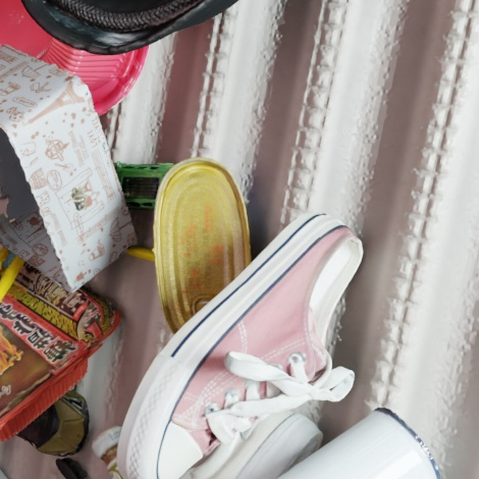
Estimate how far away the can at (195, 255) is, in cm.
73.2
